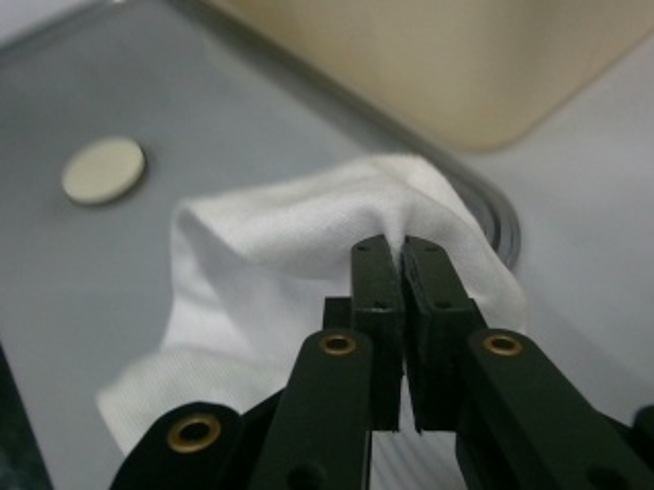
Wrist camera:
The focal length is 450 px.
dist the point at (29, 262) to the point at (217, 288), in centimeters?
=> Best guess: 9.1 cm.
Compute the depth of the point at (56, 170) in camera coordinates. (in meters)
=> Close to 0.209 m.
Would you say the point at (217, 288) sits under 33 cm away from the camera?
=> yes
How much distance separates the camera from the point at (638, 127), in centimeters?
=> About 16.7 cm.
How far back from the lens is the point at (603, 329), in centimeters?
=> It's about 12.6 cm away.
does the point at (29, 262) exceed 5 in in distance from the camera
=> yes
